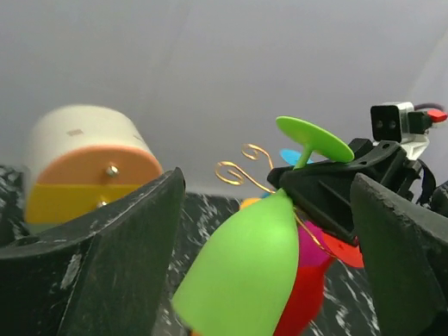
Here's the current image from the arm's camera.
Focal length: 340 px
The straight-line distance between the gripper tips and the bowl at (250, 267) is 114 mm.
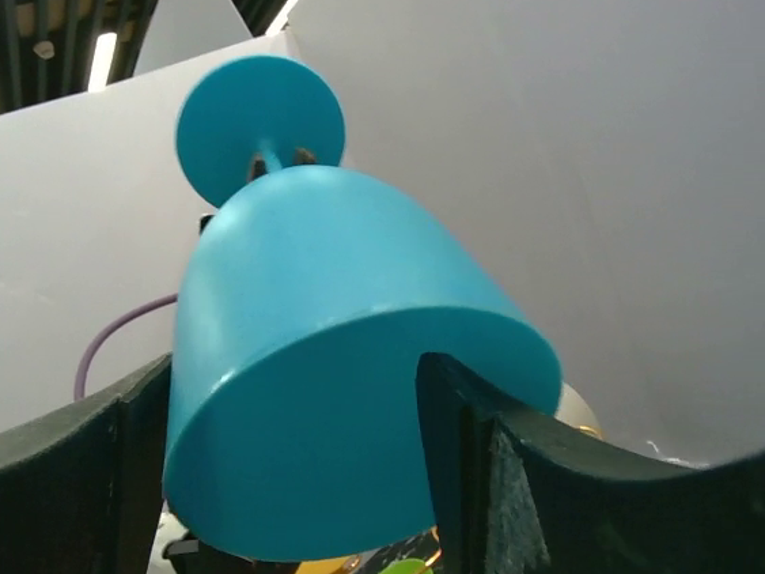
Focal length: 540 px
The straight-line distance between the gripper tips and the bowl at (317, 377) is 38 mm.
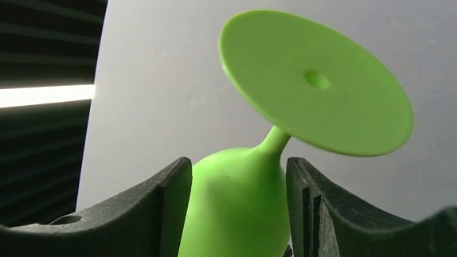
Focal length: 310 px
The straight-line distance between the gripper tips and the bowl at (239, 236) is 36 mm.
